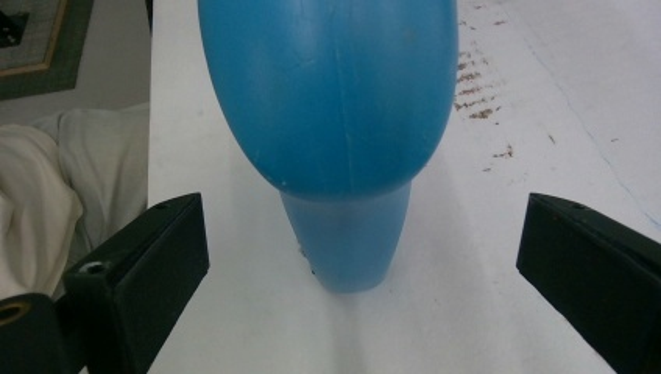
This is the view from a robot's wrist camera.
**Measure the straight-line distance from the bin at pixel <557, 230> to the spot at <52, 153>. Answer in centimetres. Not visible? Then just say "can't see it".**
can't see it

**Is there a bottle in this image? (yes/no)**
Yes.

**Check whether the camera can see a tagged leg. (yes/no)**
No.

**How far are the spot at <544, 144> and the spot at <106, 357> from each other? Answer in centimetres.**
25.7

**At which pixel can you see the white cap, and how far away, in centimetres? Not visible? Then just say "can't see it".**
can't see it

